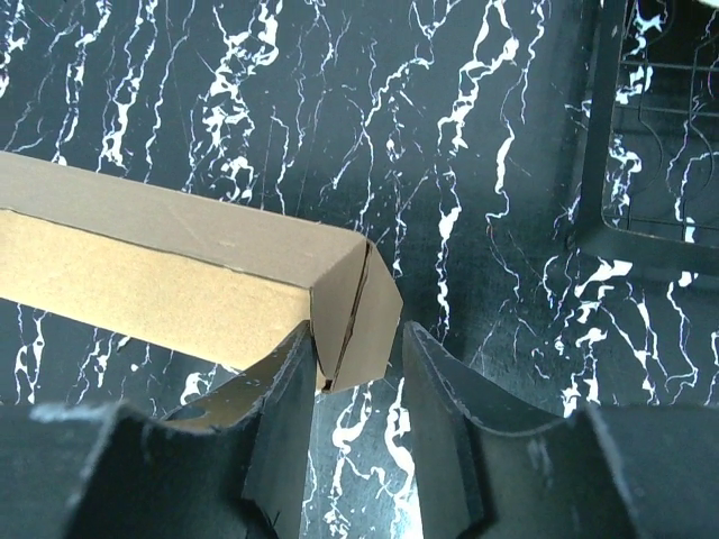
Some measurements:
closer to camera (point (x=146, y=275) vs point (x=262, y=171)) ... point (x=146, y=275)
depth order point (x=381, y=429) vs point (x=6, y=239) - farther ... point (x=381, y=429)
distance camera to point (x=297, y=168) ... 0.380 meters
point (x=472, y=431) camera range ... 0.060 meters
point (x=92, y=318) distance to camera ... 0.186 meters
